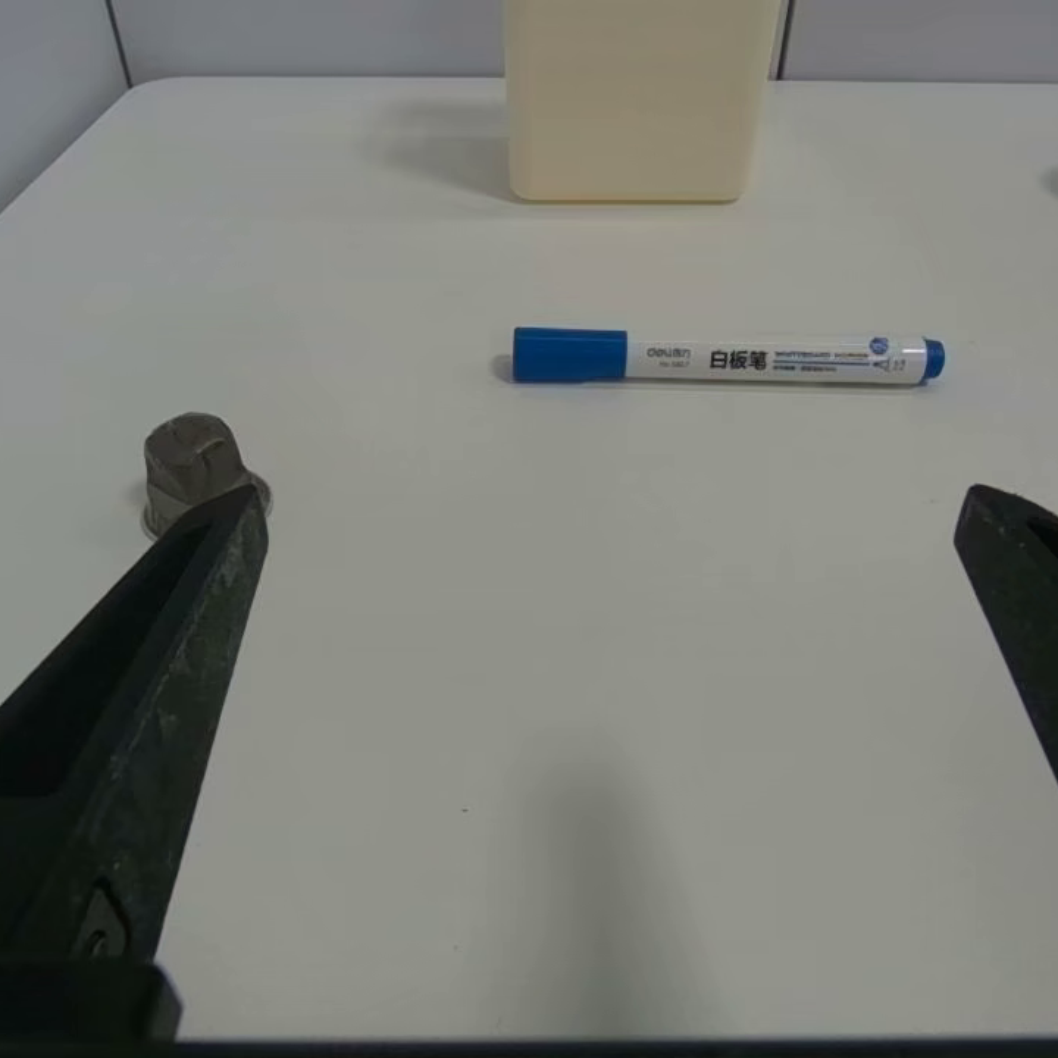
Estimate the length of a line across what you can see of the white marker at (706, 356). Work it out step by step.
True size ≈ 14.4 cm
Edges: (513, 354), (944, 359)
Apparent size = sqrt((944 - 513)^2 + (359 - 354)^2) = 431 px
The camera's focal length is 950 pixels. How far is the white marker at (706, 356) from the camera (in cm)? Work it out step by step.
Depth = focal length * true size / apparent size = 950 * 14.4 / 431 = 31.7 cm
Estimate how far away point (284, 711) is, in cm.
21.8
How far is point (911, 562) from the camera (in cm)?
25.7
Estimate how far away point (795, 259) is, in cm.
39.6
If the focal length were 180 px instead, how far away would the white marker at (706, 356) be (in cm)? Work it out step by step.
Depth = focal length * true size / apparent size = 180 * 14.4 / 431 = 6.0 cm
